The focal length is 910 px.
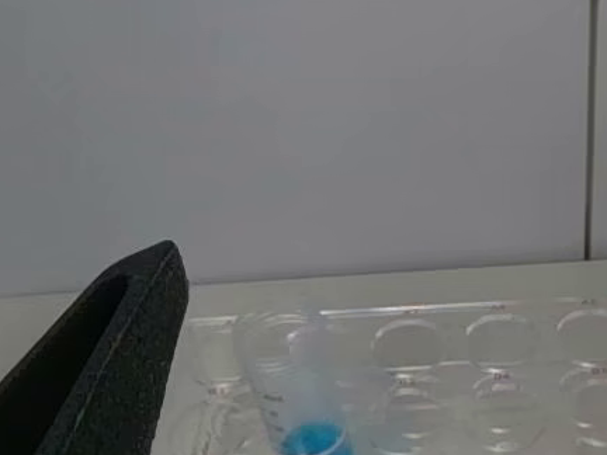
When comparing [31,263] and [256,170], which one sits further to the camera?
[31,263]

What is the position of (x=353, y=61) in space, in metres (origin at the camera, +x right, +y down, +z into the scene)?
(0.025, -0.076, 0.426)

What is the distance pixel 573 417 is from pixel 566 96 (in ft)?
0.50

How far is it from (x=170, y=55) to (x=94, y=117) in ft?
0.18

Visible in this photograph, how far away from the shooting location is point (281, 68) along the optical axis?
1.421ft

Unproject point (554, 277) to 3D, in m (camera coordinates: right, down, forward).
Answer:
(0.137, 0.027, 0.482)

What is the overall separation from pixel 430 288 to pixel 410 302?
0.02 m

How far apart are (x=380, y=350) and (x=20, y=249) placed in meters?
0.23

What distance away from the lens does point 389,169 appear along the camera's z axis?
0.47 m

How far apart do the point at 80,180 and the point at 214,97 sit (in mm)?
93

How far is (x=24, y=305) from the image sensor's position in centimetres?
55.8

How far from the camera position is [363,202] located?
18.96 inches

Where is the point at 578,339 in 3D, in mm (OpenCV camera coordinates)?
(136, 55, 431)

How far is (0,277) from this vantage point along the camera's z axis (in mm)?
556

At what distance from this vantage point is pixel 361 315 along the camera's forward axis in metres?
0.42

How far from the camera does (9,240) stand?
53.5 cm

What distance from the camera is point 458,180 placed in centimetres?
46.5

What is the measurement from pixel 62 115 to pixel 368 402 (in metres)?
0.20

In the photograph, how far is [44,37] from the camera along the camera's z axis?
439 millimetres
